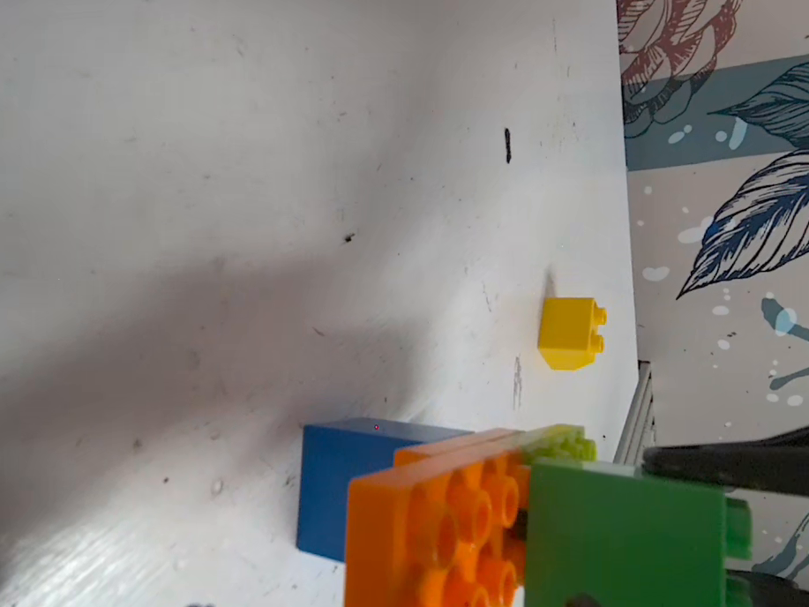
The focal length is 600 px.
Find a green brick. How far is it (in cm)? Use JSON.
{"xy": [636, 540], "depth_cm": 11.6}
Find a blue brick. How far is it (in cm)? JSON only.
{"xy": [348, 448], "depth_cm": 15.9}
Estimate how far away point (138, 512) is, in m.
0.12
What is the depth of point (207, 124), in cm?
13.4
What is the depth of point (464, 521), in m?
0.10
